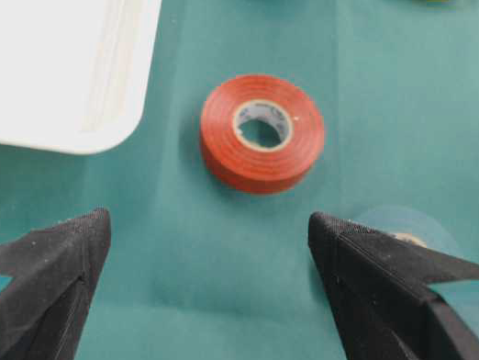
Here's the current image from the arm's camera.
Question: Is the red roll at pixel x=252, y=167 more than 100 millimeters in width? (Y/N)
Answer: N.

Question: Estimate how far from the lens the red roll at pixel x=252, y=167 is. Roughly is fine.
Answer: Depth: 13 inches.

